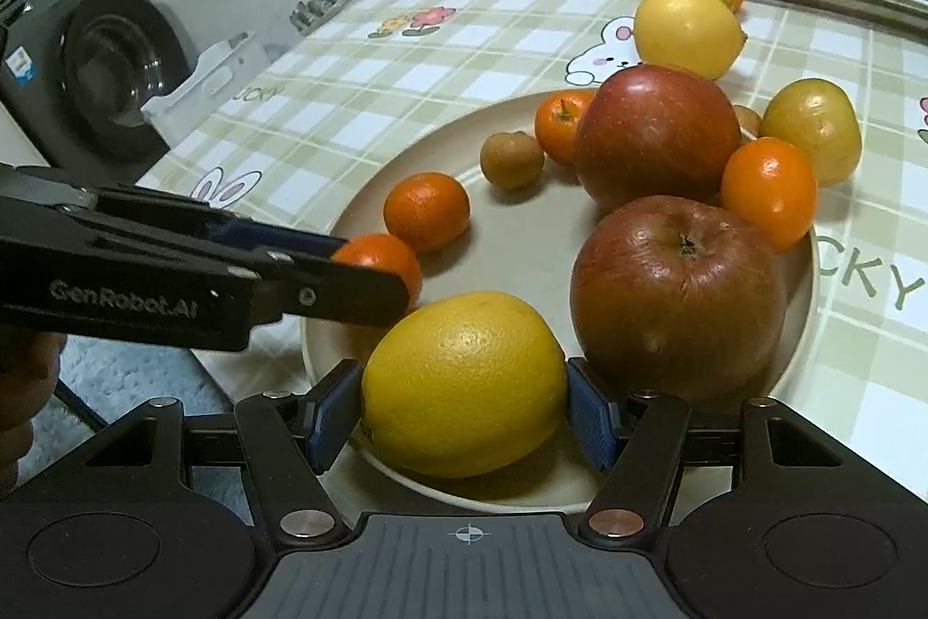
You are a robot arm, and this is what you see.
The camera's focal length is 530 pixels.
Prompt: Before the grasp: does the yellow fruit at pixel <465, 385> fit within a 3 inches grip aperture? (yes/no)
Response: yes

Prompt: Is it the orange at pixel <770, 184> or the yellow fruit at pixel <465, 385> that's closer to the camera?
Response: the yellow fruit

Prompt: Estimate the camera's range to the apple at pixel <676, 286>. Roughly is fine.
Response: 5 inches

